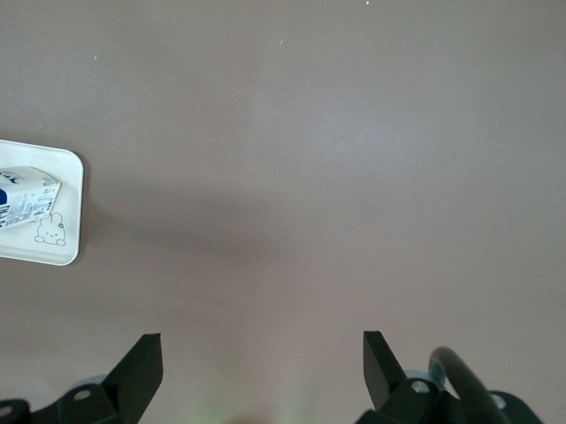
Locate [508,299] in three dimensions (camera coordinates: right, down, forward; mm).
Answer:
(424, 165, 645)

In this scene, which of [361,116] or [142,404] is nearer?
[142,404]

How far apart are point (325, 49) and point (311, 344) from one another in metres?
0.546

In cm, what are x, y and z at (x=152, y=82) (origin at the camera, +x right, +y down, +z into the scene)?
(-23.3, -23.0, 59.7)

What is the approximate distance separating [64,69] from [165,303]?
1.512 ft

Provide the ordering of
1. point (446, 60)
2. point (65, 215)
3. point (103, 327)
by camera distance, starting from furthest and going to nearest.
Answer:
point (103, 327) > point (65, 215) > point (446, 60)

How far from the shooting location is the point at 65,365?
686 mm

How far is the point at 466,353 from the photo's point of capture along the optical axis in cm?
66.4

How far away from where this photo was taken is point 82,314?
2.189 feet

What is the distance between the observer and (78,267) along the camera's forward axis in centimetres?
65.2

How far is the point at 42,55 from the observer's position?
592 mm

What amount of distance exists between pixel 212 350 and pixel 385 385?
0.622 meters

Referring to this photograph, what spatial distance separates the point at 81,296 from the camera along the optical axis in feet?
2.170

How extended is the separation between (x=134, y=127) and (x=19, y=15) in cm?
26.5

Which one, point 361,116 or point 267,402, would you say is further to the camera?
point 267,402

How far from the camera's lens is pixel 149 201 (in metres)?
0.629

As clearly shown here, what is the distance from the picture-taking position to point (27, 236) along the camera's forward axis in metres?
0.638
